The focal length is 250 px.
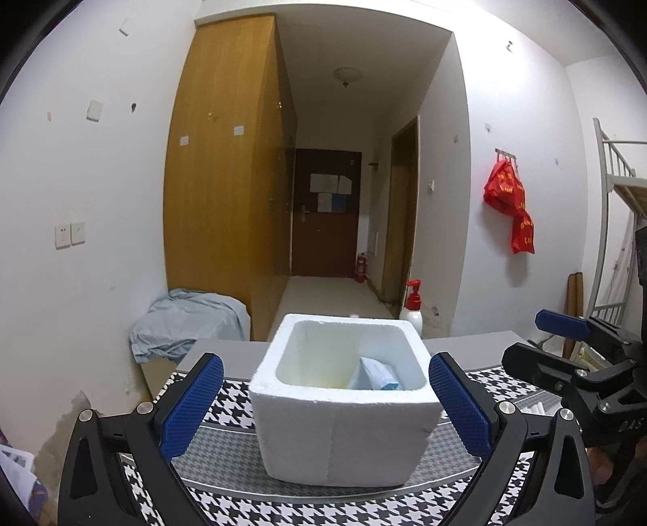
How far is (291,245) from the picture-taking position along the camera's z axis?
391.1 cm

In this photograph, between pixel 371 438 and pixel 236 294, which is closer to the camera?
pixel 371 438

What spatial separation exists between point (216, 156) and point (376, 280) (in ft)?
8.500

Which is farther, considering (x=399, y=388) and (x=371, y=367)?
(x=371, y=367)

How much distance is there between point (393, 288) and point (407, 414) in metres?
2.867

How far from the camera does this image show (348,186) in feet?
12.126

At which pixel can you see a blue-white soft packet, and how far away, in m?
(373, 374), 0.289 m

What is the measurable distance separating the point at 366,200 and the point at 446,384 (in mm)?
3948

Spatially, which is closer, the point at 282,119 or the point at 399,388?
the point at 399,388

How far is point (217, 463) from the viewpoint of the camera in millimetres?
243

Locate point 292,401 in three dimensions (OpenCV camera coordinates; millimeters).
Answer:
(-27, 99, 187)

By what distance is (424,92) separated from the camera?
1.591m

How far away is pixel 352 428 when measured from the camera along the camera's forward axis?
0.631 feet

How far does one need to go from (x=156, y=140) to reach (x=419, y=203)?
2.033 m

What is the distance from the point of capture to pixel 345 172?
3.631 m

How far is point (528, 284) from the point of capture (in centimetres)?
140.0

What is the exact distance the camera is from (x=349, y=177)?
11.984ft

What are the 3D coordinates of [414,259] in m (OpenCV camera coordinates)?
(0.791, -0.200, 2.119)
